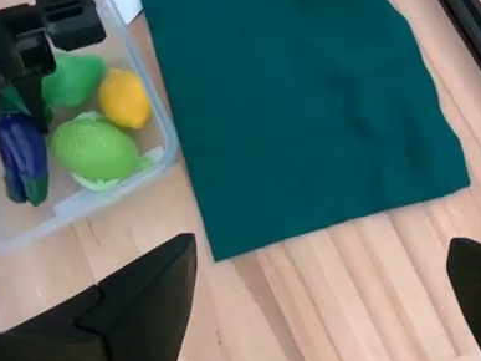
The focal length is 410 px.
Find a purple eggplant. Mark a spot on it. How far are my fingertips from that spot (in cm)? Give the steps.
Where the fingertips would meet: at (320, 253), depth ≈ 10.9 cm
Purple eggplant: at (18, 158), depth ≈ 30.0 cm
Forward = object depth - fingertip depth = 30.0 - 10.9 = 19.1 cm
Right of the fingertips ≈ -20.6 cm
Down from the fingertips ≈ -3.8 cm
Straight-line distance = √(forward² + right² + down²) = √(19.1² + (-20.6)² + (-3.8)²) = 28.3 cm
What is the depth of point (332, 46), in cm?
36.2
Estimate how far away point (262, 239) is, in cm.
34.6
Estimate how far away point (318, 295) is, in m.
0.340
